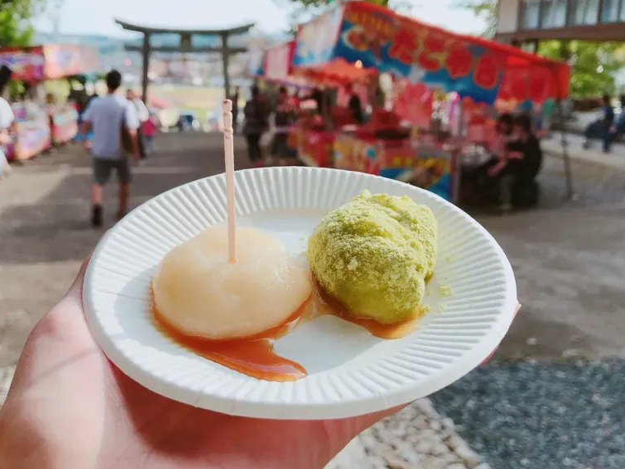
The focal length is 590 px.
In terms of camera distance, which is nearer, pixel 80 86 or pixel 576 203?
pixel 576 203

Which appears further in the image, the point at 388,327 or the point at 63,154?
the point at 63,154

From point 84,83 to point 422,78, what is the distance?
23088mm

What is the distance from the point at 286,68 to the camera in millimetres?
12811

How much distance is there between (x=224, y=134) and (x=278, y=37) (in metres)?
29.9

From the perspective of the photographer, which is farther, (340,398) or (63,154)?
(63,154)

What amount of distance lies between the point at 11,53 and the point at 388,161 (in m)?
11.8

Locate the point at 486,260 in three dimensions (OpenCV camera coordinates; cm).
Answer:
(53, 8, 181)

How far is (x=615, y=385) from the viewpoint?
4.37 metres

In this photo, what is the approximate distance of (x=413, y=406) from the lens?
162 inches

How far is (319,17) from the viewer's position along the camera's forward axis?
9.16 metres

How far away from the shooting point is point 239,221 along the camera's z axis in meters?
2.16

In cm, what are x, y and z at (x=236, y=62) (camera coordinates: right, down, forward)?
(-365, -826, 2823)

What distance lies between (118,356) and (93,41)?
36201mm

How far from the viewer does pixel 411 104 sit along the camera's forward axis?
12.3 metres

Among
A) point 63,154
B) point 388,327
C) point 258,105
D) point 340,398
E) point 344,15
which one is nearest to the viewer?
point 340,398

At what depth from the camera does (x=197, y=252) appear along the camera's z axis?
1741mm

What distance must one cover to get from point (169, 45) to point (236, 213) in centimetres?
2434

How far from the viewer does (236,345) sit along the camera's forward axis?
5.27 feet

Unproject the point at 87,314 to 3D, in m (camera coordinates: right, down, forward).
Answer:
(-0.59, 0.21, 1.50)

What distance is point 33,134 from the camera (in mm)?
16397

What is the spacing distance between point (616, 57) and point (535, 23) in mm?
11639

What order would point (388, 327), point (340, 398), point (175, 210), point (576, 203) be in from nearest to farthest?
point (340, 398) → point (388, 327) → point (175, 210) → point (576, 203)
